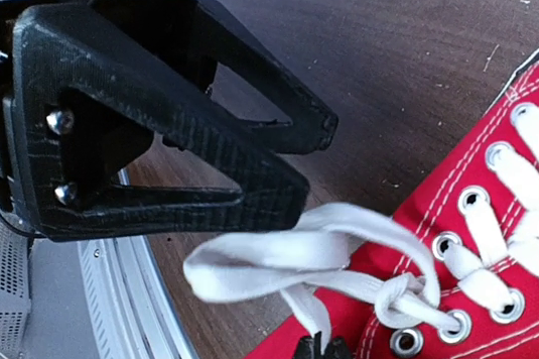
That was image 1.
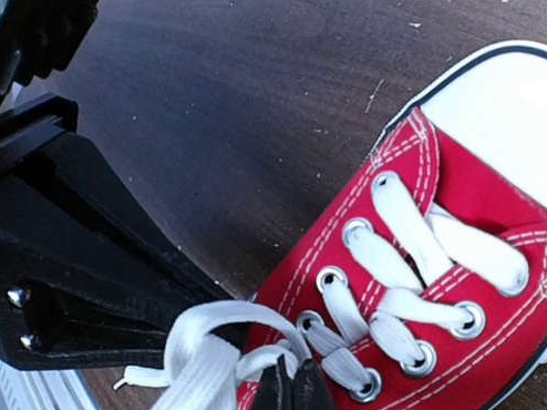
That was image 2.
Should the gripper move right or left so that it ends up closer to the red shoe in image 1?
right
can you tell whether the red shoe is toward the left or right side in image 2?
right
